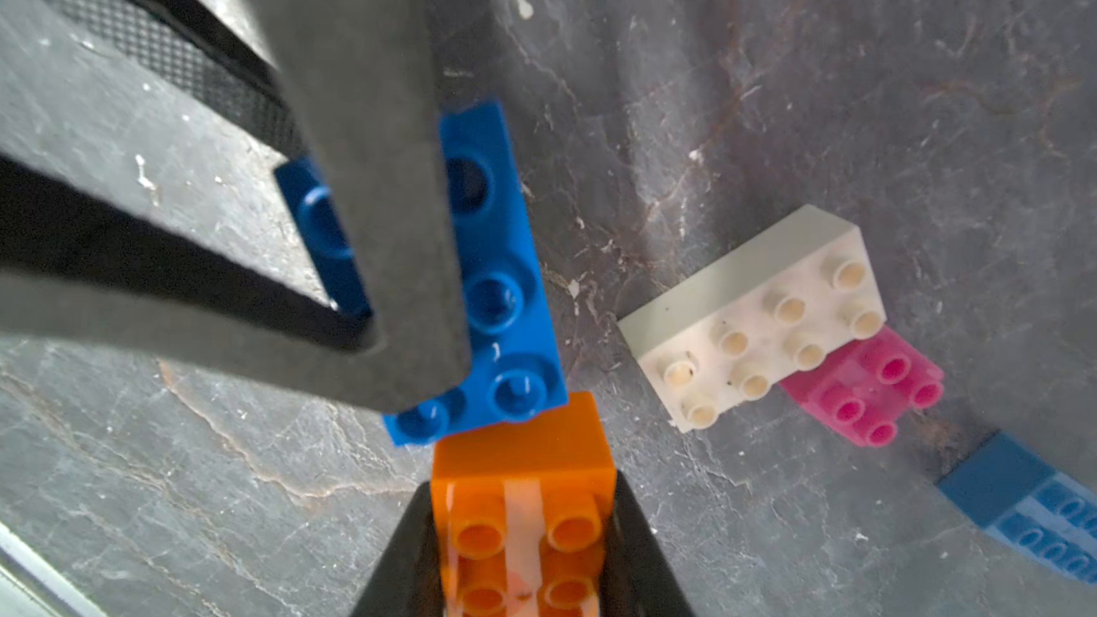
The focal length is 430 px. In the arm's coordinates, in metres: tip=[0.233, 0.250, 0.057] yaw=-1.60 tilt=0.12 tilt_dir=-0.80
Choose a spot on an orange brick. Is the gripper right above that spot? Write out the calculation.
Orange brick: at (525, 538)
Spot straight below the gripper: (513, 516)
Offset right in the picture ≈ 0.002 m
Offset up in the picture ≈ 0.005 m (measured parallel to the ground, though from here the point appears below the landing spot)
Picture right, in the arm's axes = (cos(yaw), sin(yaw)) = (cos(-1.60), sin(-1.60)) = (-0.029, -1.000)
Picture up, in the arm's axes = (-sin(yaw), cos(yaw)) = (1.000, -0.029)
Move = offset right × picture right + offset up × picture up = 0.002 × (-0.029, -1.000) + 0.005 × (1.000, -0.029) = (0.005, -0.002) m
New position = tip + move = (0.233, 0.250) + (0.005, -0.002) = (0.238, 0.248) m
Distance to move = √(0.005² + (-0.002)²) = 0.005 m
Lined up (within 0.02 m)? 0.005 < 0.02, so yes
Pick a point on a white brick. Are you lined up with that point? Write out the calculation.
White brick: at (760, 309)
Spot straight below the gripper: (513, 516)
Offset right in the picture ≈ 0.070 m
Offset up in the picture ≈ 0.029 m
Picture right, in the arm's axes = (cos(yaw), sin(yaw)) = (cos(-1.60), sin(-1.60)) = (-0.029, -1.000)
Picture up, in the arm's axes = (-sin(yaw), cos(yaw)) = (1.000, -0.029)
Move = offset right × picture right + offset up × picture up = 0.070 × (-0.029, -1.000) + 0.029 × (1.000, -0.029) = (0.027, -0.071) m
New position = tip + move = (0.233, 0.250) + (0.027, -0.071) = (0.260, 0.179) m
Distance to move = √(0.027² + (-0.071)²) = 0.076 m
Lined up (within 0.02 m)? 0.076 ≥ 0.02, so no
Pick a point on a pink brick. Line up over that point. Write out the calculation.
Pink brick: at (866, 392)
Spot straight below the gripper: (513, 516)
Offset right in the picture ≈ 0.111 m
Offset up in the picture ≈ 0.001 m
Picture right, in the arm's axes = (cos(yaw), sin(yaw)) = (cos(-1.60), sin(-1.60)) = (-0.029, -1.000)
Picture up, in the arm's axes = (-sin(yaw), cos(yaw)) = (1.000, -0.029)
Move = offset right × picture right + offset up × picture up = 0.111 × (-0.029, -1.000) + 0.001 × (1.000, -0.029) = (-0.002, -0.111) m
New position = tip + move = (0.233, 0.250) + (-0.002, -0.111) = (0.231, 0.139) m
Distance to move = √((-0.002)² + (-0.111)²) = 0.111 m
Already lined up (within 0.02 m)? 0.111 ≥ 0.02, so no
